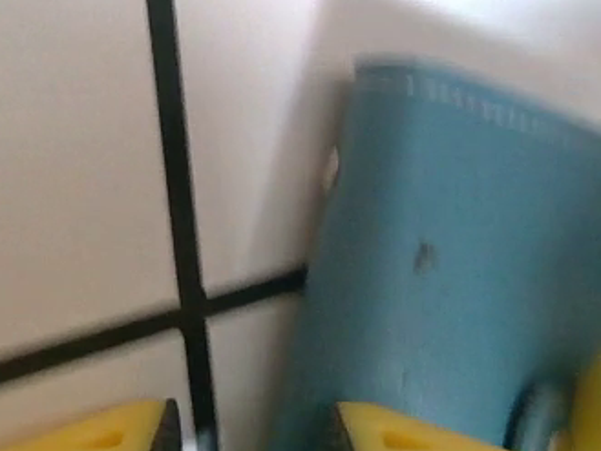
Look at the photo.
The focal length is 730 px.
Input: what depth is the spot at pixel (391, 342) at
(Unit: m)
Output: about 0.096 m
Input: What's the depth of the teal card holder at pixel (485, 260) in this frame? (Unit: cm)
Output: about 10.4 cm
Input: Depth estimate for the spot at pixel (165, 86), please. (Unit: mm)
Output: about 89 mm
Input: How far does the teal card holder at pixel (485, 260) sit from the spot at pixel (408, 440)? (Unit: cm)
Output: about 3.2 cm
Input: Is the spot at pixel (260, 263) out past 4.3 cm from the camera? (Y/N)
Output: Y
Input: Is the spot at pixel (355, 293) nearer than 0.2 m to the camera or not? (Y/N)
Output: Y
